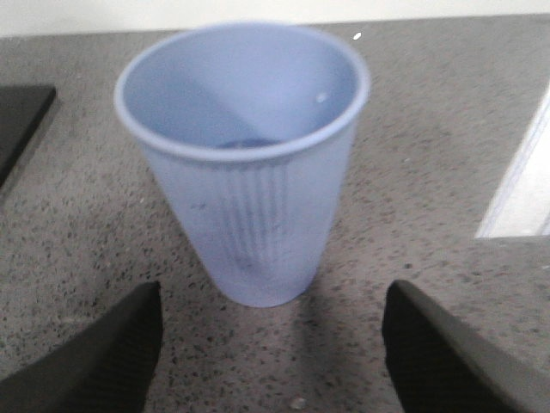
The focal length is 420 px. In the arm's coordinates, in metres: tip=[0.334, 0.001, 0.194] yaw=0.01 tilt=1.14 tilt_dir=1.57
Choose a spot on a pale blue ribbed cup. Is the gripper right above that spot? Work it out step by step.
Pale blue ribbed cup: pixel (239, 112)
Where the gripper would land: (281, 407)
Gap right in the image ≈ -0.017 m
Gap up in the image ≈ 0.098 m
Image right, in the arm's axes = (cos(yaw), sin(yaw)) = (cos(0.01), sin(0.01)) = (1.000, 0.010)
Image up, in the arm's axes = (-sin(yaw), cos(yaw)) = (-0.010, 1.000)
Move = gap right · image right + gap up · image up = -0.017 · (1.000, 0.010) + 0.098 · (-0.010, 1.000) = (-0.018, 0.098) m
Target = tip + move = (0.334, 0.001) + (-0.018, 0.098) = (0.316, 0.099) m
Length of the move = √((-0.018)² + 0.098²) = 0.100 m
Lined up (within 0.02 m)? 0.100 ≥ 0.02, so no
